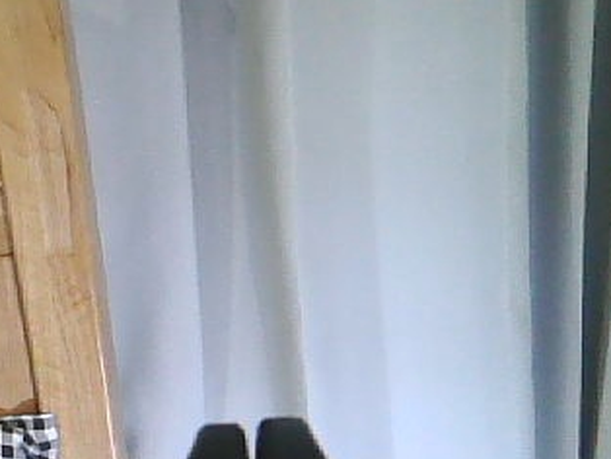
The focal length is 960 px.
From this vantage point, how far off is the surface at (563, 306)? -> 102.4 centimetres
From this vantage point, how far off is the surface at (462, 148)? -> 87.9 centimetres
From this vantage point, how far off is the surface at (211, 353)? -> 92.3 centimetres
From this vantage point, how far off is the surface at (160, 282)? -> 90.4 centimetres
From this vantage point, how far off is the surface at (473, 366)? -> 93.4 centimetres
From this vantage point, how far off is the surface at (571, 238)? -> 99.5 centimetres
